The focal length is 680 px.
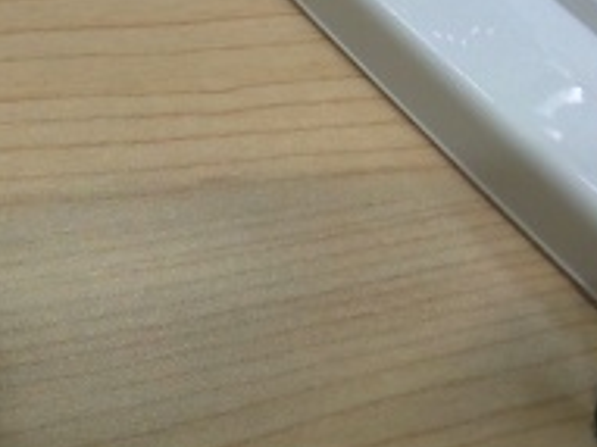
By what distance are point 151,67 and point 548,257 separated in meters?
0.076

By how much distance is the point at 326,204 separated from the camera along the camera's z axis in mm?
116

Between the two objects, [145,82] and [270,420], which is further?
[145,82]

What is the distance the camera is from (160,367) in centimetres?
9.9

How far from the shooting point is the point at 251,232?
11.2 cm

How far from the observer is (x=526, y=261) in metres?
0.116

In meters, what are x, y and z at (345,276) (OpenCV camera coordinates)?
(0.007, 0.009, 0.110)

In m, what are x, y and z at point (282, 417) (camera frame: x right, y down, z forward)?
(-0.002, 0.028, 0.098)

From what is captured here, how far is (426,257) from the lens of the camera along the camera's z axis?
11.3cm

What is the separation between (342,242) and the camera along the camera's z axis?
113 mm

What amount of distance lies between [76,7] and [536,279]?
0.318 ft

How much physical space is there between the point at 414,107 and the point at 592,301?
4.3 centimetres

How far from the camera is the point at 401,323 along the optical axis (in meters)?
0.107

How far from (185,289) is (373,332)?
3.0 cm

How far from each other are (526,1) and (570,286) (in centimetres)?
5.2

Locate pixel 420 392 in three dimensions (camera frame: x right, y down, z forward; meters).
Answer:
(0.018, 0.025, 0.103)

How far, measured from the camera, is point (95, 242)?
107mm

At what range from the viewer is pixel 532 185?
11.4 centimetres

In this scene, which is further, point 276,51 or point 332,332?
point 276,51
